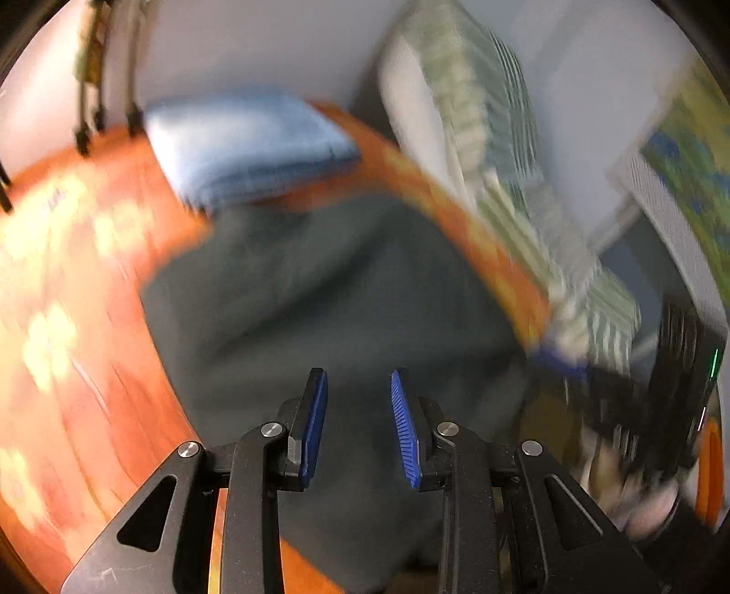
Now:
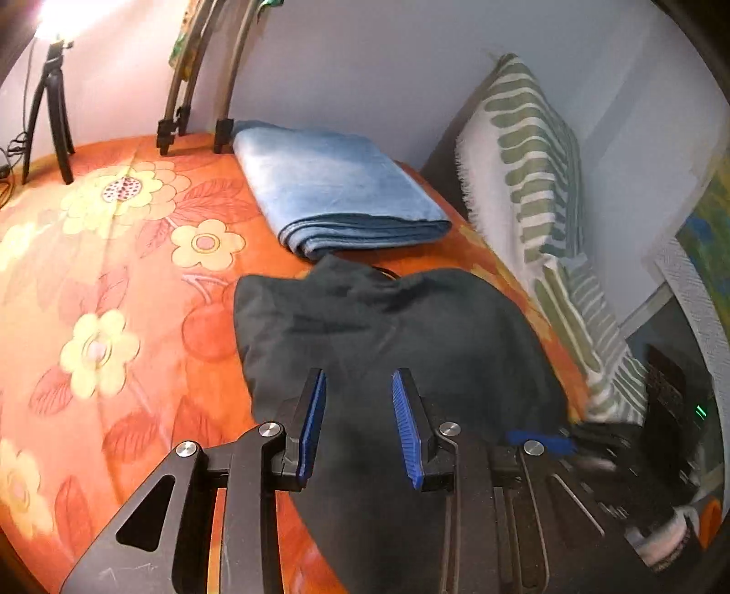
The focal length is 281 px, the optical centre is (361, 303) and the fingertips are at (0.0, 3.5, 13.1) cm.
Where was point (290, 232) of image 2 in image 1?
[193, 198]
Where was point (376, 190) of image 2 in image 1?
[283, 140]
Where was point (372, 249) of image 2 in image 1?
[277, 196]
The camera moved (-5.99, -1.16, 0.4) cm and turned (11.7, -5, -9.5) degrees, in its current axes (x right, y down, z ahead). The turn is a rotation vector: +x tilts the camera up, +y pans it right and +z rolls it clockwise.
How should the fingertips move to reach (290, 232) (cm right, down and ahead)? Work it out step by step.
In image 1: (193, 198)
Lens distortion: too large to triangulate
Depth ≈ 23.6 cm
Right of the camera ≈ -6.2 cm
Down from the camera ≈ -6.2 cm
From the fingertips = (right, down, depth) − fingertips = (-6.2, -6.2, 23.6) − (0.0, 3.5, 13.1) = (-6.2, -9.7, 10.5) cm
If I closed now, would that point be between the fingertips? no
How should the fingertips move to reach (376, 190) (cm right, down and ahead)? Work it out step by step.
In image 1: (283, 140)
Lens distortion: too large to triangulate
Depth ≈ 32.6 cm
Right of the camera ≈ 1.8 cm
Down from the camera ≈ -13.9 cm
From the fingertips = (right, down, depth) − fingertips = (1.8, -13.9, 32.6) − (0.0, 3.5, 13.1) = (1.8, -17.4, 19.5) cm
If I closed now, would that point be between the fingertips? no
